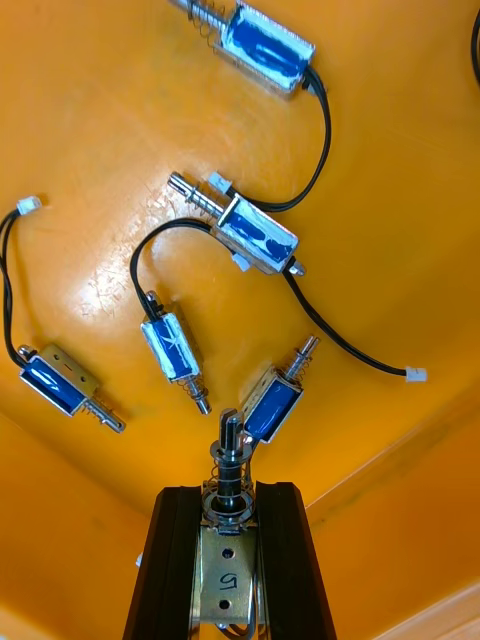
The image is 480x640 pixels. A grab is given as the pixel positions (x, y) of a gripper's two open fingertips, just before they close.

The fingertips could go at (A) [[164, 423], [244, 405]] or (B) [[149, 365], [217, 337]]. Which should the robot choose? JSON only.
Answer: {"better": "B", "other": "blocked"}

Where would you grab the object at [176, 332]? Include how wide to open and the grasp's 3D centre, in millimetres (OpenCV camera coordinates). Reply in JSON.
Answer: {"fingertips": [[130, 341], [215, 318]], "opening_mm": 39, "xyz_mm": [-25, 8, 170]}

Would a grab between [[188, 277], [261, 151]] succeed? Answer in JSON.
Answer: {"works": true}

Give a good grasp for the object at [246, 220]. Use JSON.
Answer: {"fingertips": [[197, 264], [262, 171]]}

